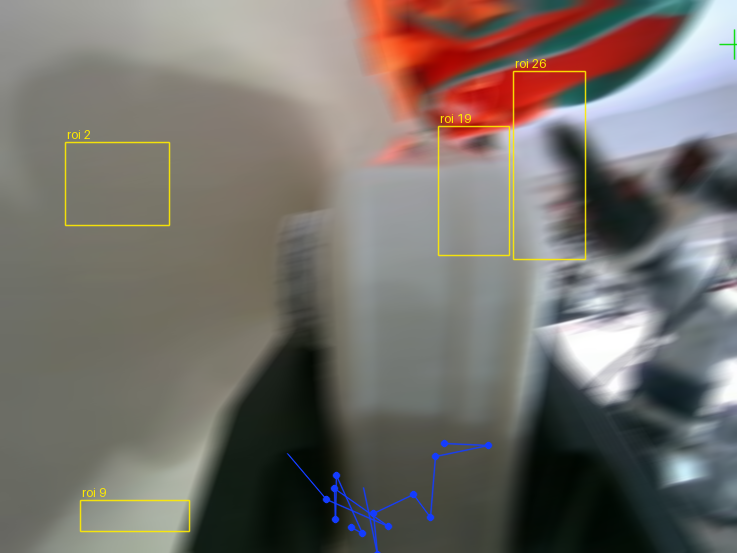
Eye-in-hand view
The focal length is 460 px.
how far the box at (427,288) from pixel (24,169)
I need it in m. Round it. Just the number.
0.08
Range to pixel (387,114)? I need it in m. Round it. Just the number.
0.30
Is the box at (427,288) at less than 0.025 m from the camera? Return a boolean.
false
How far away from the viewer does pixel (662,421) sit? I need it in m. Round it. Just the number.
0.37
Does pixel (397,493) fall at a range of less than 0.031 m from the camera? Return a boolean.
false
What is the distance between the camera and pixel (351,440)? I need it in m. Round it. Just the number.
0.06
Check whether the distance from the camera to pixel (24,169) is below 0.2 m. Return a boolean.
true
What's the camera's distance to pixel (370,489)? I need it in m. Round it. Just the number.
0.06
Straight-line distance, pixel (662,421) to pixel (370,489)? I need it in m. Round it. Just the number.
0.41
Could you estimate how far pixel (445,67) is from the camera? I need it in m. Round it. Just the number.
0.32
